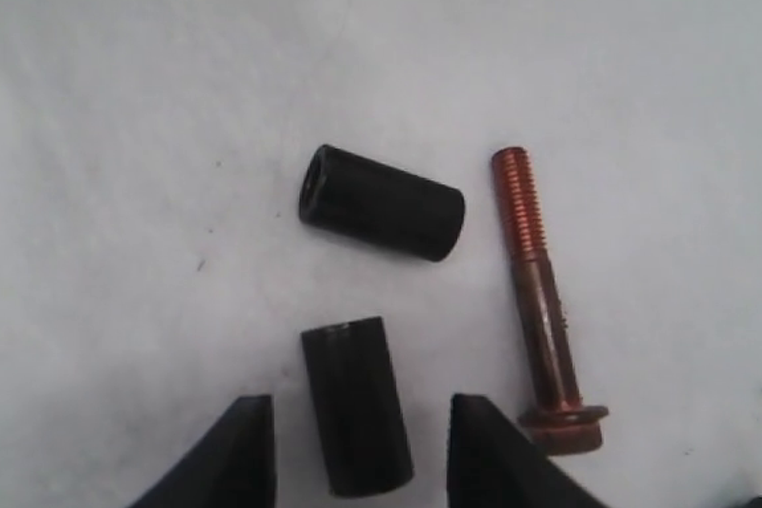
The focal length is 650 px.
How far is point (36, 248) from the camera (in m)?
0.12
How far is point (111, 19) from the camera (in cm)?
13.3
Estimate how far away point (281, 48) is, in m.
0.14
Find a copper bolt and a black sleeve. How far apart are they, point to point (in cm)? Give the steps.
Copper bolt: pixel (547, 312), depth ≈ 14.9 cm
Black sleeve: pixel (354, 405), depth ≈ 12.7 cm
Gap across the image ≈ 4.7 cm
Depth gap = 14.9 − 12.7 = 2.2 cm
Straight-line distance = √(gap across the image² + depth gap²) = √(4.7² + 2.2²) = 5.2 cm
